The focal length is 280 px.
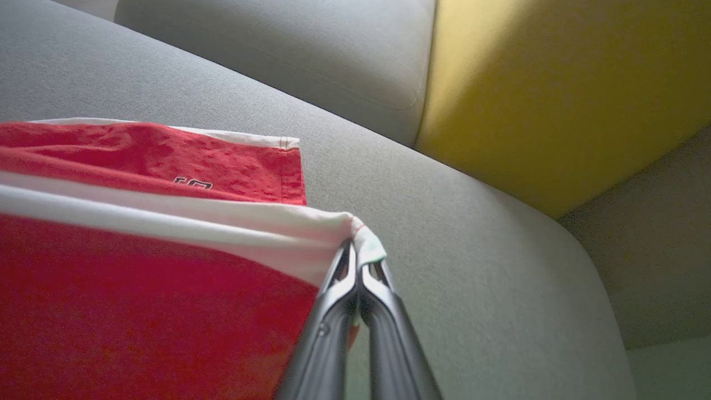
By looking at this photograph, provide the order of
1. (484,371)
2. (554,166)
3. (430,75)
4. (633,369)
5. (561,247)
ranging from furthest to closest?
(430,75)
(554,166)
(561,247)
(633,369)
(484,371)

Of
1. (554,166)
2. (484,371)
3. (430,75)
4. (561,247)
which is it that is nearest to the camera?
(484,371)

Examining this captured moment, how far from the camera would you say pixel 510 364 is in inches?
8.20

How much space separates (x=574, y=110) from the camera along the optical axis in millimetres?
387

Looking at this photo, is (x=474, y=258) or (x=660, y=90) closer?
(x=474, y=258)

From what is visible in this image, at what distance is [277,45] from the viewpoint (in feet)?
1.596

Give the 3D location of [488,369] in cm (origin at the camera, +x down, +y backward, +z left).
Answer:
(13.0, -20.1, -10.2)

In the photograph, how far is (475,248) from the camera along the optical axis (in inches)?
10.89

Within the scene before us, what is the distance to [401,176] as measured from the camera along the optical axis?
1.051ft

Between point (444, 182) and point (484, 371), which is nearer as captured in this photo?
point (484, 371)

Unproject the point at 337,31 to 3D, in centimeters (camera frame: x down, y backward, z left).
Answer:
(-32.9, -56.3, 3.5)

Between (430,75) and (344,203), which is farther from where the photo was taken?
(430,75)

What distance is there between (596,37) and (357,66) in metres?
0.340

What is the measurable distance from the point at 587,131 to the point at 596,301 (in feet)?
0.817

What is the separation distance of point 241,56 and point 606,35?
0.517 metres

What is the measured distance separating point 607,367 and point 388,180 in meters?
0.271

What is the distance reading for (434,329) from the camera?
0.690ft

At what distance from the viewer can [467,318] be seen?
0.224 metres

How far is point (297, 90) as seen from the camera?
1.618 feet

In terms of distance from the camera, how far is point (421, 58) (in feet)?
2.014

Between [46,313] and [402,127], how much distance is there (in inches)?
19.58

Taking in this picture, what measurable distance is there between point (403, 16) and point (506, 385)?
0.804m

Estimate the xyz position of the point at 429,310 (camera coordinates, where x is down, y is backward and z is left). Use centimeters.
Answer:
(9.0, -21.9, -6.0)
